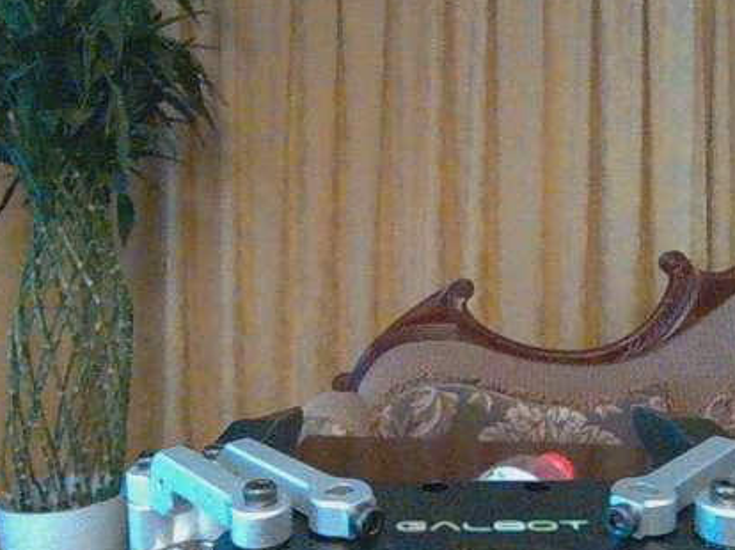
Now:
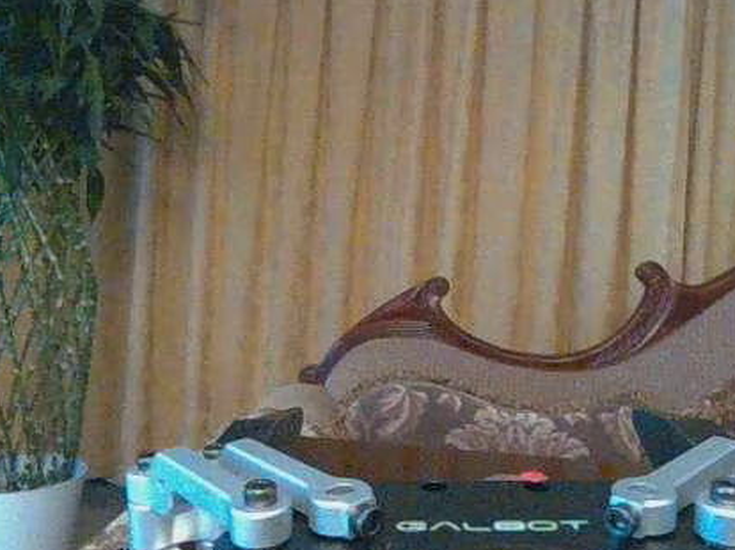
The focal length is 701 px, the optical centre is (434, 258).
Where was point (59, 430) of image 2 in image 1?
[105, 449]
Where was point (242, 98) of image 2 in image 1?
[261, 116]
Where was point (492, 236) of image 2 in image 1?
[515, 236]
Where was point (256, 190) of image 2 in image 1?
[280, 205]
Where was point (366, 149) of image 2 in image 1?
[385, 159]
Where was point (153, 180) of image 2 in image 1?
[180, 201]
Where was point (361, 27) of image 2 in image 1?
[373, 39]
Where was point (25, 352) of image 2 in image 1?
[68, 375]
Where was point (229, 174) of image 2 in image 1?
[254, 192]
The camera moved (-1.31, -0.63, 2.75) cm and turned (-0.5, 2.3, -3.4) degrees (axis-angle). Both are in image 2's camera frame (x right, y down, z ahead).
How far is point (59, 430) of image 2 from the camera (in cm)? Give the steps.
Match in image 1: (105, 449)
Lens distortion: small
With the camera's turn undone = (105, 449) rotated by (0.5, -2.3, 3.4) degrees = (60, 425)
Disparity in y = 425 − 430 = -5 px, too small to triangulate
Depth ≈ 183.3 cm
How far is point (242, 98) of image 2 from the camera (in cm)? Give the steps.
Match in image 1: (261, 116)
Lens distortion: small
With the camera's turn undone = (261, 116) rotated by (0.5, -2.3, 3.4) degrees = (240, 97)
Disparity in x = 240 − 242 = -2 px, too small to triangulate
Depth ≈ 239.4 cm
